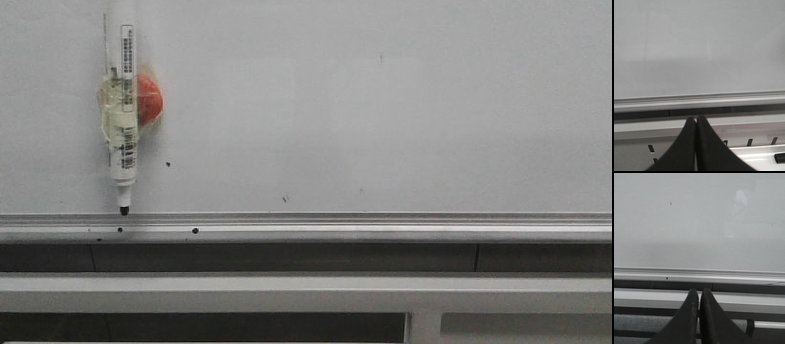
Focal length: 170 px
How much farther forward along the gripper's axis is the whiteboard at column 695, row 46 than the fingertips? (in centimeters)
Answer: Estimated 14.1 cm.
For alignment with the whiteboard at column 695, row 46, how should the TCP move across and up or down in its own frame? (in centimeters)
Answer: You'd go 0.0 cm to the left and 3.2 cm up.
